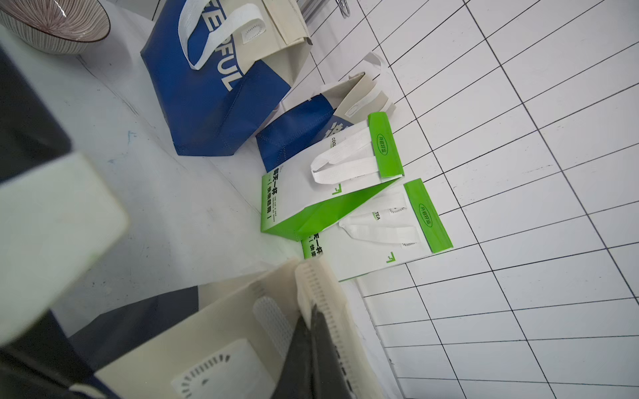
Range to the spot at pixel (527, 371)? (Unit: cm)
About 44.4cm from the camera.
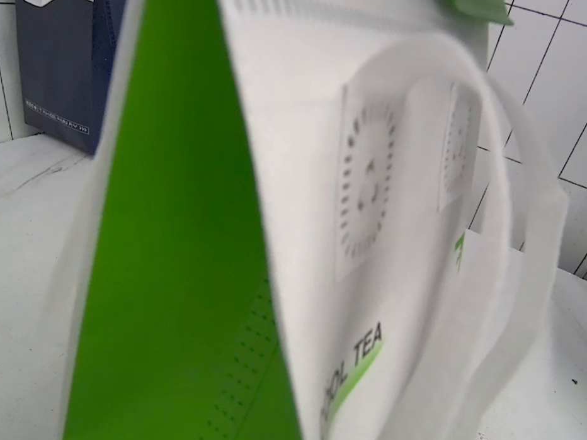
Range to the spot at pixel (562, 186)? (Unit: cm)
About 55.5cm from the camera.
